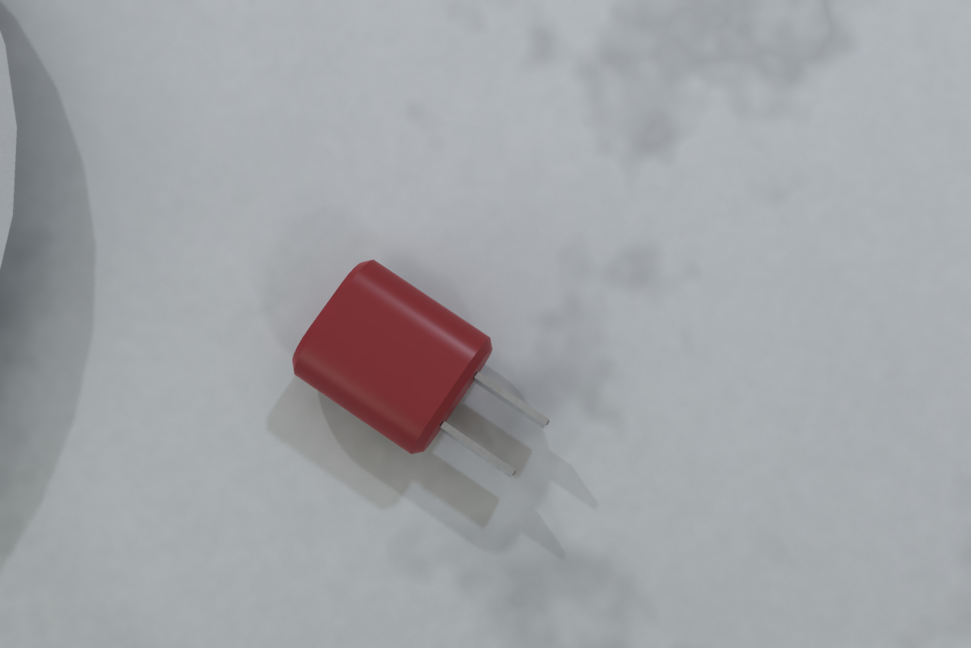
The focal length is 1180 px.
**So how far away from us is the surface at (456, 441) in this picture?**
259 millimeters

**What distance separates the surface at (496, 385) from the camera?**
249 millimeters

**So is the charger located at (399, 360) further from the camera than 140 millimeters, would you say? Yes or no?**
Yes

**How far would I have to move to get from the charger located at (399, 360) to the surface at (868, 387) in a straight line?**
106 millimeters

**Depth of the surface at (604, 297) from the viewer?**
266 millimeters

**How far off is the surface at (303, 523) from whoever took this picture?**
254 millimeters

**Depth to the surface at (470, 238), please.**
268 millimeters

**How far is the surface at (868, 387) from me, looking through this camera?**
264 millimeters

